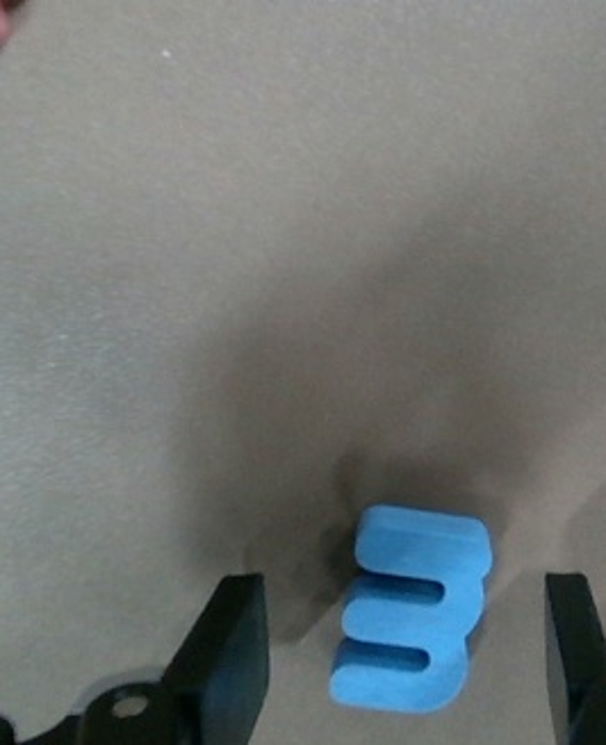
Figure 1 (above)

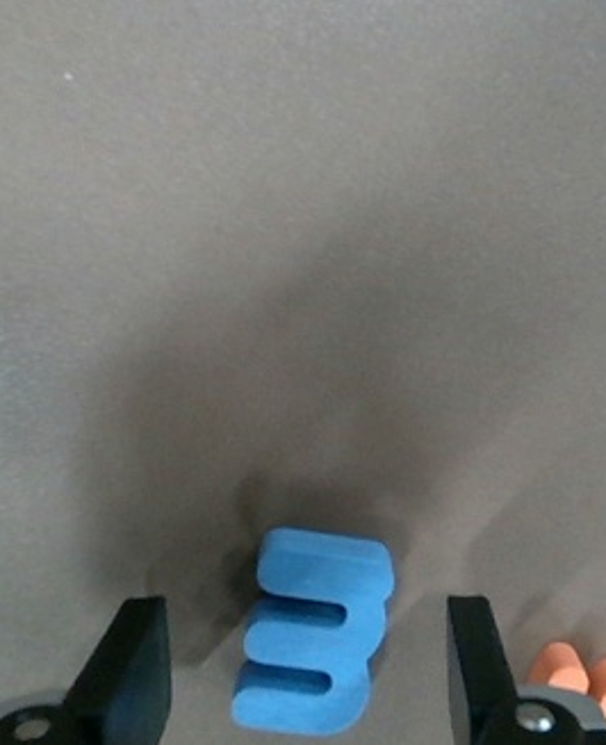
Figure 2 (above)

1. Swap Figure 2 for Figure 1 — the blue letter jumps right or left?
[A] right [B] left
[A] right
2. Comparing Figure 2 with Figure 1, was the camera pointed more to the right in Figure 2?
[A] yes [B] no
[A] yes
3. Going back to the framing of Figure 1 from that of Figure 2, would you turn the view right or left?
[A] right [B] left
[B] left
